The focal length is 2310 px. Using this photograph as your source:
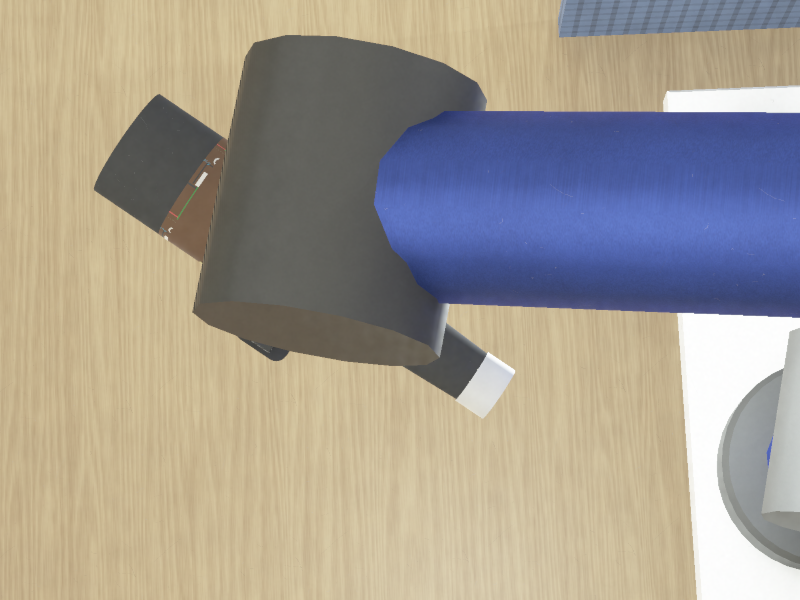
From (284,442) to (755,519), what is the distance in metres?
0.87

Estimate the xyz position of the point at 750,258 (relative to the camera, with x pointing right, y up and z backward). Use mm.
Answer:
(129, 15, -851)

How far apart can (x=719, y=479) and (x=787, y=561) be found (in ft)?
0.23

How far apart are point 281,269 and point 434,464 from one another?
138.1cm

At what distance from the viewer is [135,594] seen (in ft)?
7.37

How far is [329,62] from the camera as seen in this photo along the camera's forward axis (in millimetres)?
918

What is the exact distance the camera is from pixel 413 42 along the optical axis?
7.736 ft

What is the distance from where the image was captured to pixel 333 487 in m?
2.27

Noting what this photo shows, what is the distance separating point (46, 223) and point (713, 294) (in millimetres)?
1530

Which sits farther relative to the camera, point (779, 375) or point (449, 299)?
point (779, 375)

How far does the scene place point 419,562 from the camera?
88.59 inches

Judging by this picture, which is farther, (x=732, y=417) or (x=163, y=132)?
(x=732, y=417)

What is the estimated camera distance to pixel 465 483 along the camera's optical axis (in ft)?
7.43

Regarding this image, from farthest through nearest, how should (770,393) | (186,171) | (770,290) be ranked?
(770,393) > (186,171) > (770,290)

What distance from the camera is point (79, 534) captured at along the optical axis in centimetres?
225.7

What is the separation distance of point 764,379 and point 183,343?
0.92 meters

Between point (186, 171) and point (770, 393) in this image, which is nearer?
point (186, 171)

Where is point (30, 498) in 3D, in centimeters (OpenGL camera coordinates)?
(-36.3, -19.5, -226.5)

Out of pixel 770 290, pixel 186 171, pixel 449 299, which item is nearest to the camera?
pixel 770 290

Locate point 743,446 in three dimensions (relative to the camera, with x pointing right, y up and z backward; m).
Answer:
(0.221, -0.094, -1.481)

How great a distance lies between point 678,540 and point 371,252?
55.15 inches

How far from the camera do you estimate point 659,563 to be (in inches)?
88.55

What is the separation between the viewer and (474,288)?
0.91m
